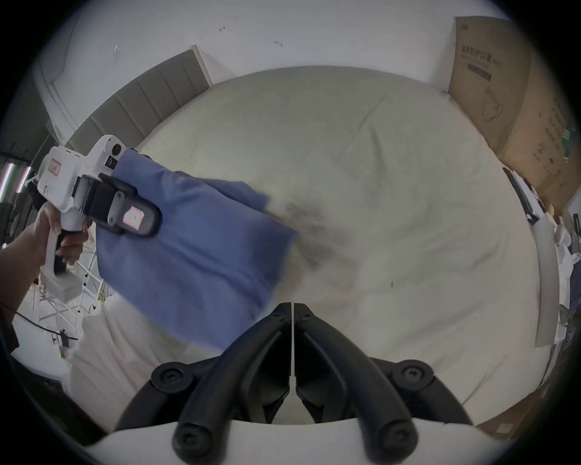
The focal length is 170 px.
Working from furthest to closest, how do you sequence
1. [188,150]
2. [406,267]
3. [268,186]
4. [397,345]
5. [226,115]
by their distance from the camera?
[226,115]
[188,150]
[268,186]
[406,267]
[397,345]

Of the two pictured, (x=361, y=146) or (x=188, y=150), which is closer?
(x=361, y=146)

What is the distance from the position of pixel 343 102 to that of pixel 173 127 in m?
0.631

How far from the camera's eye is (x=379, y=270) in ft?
0.540

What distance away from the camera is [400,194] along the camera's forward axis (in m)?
0.195

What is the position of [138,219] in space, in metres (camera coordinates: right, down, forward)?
(-0.162, -0.014, 0.136)

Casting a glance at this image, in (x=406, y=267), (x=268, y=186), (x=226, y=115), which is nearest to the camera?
(x=406, y=267)

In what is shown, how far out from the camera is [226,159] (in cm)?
28.6

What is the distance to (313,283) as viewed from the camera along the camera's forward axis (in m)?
0.176

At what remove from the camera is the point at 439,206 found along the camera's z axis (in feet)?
0.581

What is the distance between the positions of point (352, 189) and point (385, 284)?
0.407ft

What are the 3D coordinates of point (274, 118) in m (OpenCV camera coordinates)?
(-0.034, -0.255, 0.329)

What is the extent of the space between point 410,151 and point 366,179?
0.121m

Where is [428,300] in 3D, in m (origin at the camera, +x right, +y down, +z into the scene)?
(0.149, 0.073, 0.137)

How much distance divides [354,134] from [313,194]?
158 millimetres

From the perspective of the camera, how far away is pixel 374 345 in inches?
5.25

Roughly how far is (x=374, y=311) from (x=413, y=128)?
36.0 centimetres

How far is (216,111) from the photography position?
447 mm

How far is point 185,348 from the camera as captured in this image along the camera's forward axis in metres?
0.171

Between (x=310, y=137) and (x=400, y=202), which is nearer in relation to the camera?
(x=400, y=202)

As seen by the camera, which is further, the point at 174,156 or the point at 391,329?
the point at 174,156

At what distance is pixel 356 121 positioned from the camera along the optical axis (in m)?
0.281

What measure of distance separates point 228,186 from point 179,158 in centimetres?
24.6
